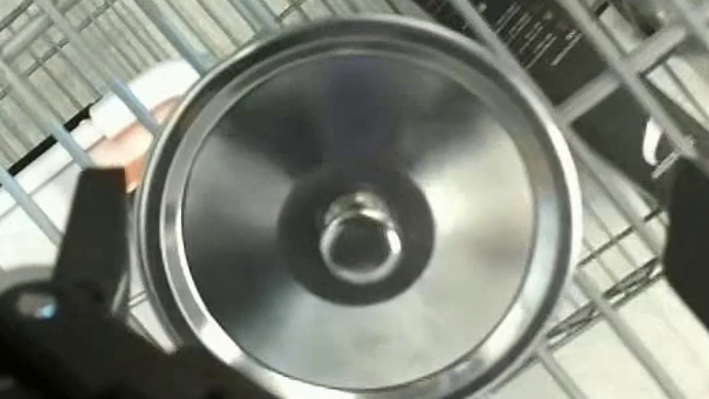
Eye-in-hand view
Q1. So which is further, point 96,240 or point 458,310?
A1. point 458,310

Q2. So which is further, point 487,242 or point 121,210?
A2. point 487,242

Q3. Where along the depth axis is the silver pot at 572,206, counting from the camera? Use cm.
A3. 24.4

